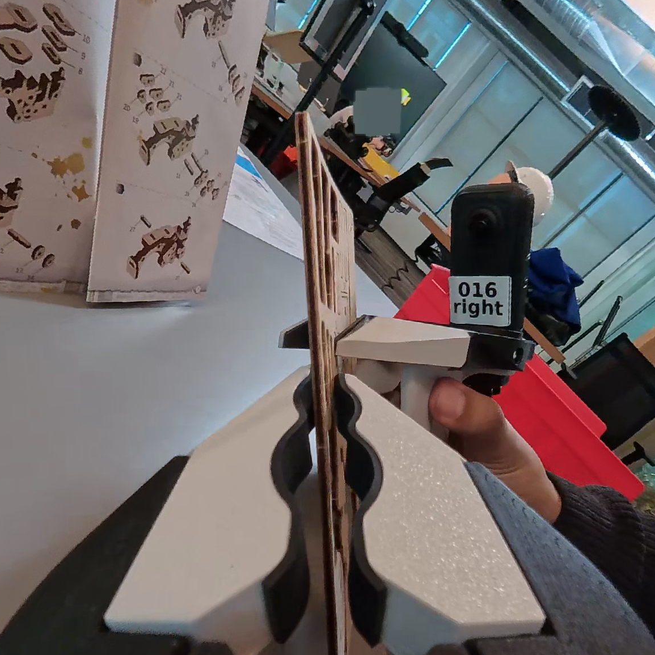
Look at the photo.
Q: Pick the nearer of the point at 228,504 and the point at 25,638.
(A) the point at 25,638
(B) the point at 228,504
A: (A) the point at 25,638
Q: How far is the point at 626,392 from me, looking through this camera?
(A) 723 centimetres
(B) 411 centimetres
(C) 1273 centimetres
(D) 233 centimetres
A: (D) 233 centimetres
Q: I want to know how far the point at 25,638 is from the point at 270,376.
(A) 25 centimetres
(B) 12 centimetres
A: (A) 25 centimetres
Q: Need depth of the point at 100,227 from the camera.
(A) 11 centimetres
(B) 47 centimetres
(C) 22 centimetres
A: (C) 22 centimetres
Q: Compute the depth of the point at 318,19 in camera coordinates.
(A) 122 centimetres
(B) 39 centimetres
(C) 69 centimetres
(D) 22 centimetres
A: (A) 122 centimetres
Q: Which is at less depth: the point at 270,376 or the point at 449,549?
(A) the point at 449,549
(B) the point at 270,376
A: (A) the point at 449,549
Q: How much is the distance from the point at 318,19 to the point at 228,504?
(A) 134 centimetres
(B) 67 centimetres
A: (A) 134 centimetres
